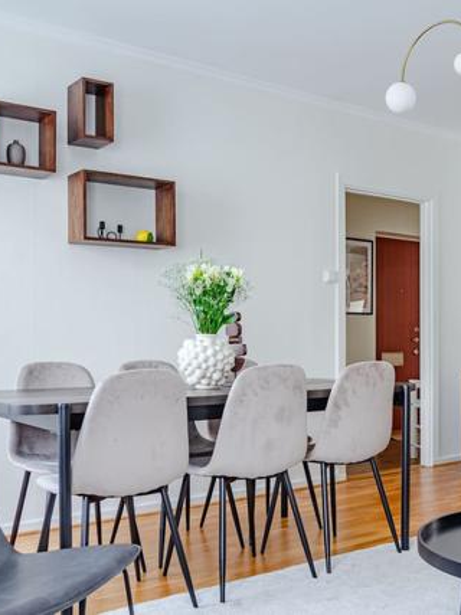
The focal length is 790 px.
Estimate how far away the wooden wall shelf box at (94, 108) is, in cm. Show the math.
Edges: (91, 78), (90, 148)
Actual size ≈ 36.2 cm
Size in pixels = √((91 - 90)² + (148 - 78)²) = 70 px
Depth = focal length × actual size / size in pixels = 790 × 36.2 / 70 = 408.5 cm
